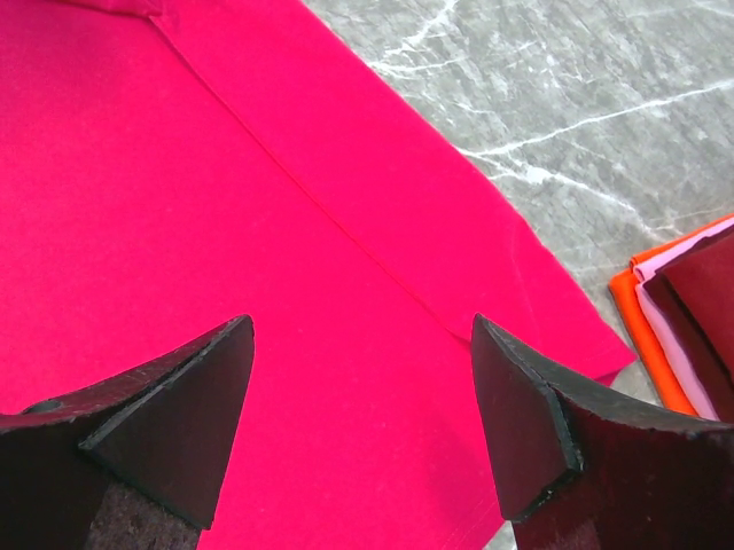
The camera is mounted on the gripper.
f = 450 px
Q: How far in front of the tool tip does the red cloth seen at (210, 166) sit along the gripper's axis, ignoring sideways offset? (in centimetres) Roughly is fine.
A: 17 centimetres
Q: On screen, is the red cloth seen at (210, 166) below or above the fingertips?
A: above
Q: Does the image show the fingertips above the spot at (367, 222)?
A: no
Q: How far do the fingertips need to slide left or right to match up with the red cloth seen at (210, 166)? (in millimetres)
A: 112 millimetres to the left
